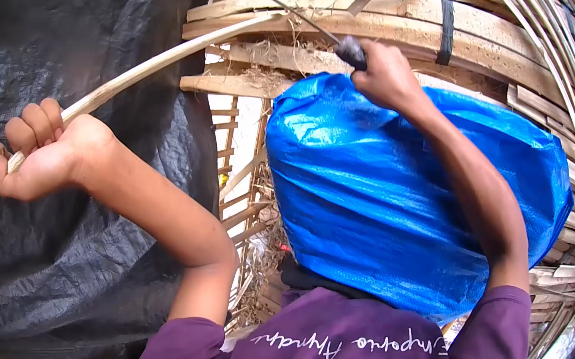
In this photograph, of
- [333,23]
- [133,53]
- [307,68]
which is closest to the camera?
[133,53]

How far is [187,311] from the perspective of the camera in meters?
0.227

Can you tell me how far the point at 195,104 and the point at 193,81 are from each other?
8.7cm

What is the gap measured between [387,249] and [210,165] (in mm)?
571

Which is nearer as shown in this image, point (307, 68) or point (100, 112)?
point (100, 112)

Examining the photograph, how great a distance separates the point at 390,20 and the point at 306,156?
11.43 inches

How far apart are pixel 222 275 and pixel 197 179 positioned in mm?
406

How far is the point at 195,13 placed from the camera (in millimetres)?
489

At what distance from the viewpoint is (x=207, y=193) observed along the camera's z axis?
27.01 inches

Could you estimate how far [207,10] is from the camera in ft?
1.555

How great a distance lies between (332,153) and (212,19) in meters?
0.503

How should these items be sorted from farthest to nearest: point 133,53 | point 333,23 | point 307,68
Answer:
1. point 307,68
2. point 333,23
3. point 133,53

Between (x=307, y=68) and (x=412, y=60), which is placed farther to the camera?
(x=307, y=68)

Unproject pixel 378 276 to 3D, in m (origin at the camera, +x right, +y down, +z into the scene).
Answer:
(0.162, 0.170, 0.364)

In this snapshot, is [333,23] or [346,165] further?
[333,23]

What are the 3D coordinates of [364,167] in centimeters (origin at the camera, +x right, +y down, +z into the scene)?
(10.4, -1.5, 30.2)

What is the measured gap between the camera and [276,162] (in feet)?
1.195

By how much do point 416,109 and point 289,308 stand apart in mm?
375

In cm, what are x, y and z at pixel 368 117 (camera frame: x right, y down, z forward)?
(13.0, -9.7, 34.6)

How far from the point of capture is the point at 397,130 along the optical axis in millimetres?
290

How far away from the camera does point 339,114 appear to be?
341mm

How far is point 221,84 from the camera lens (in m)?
0.555

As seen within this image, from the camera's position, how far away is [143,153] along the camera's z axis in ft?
1.670
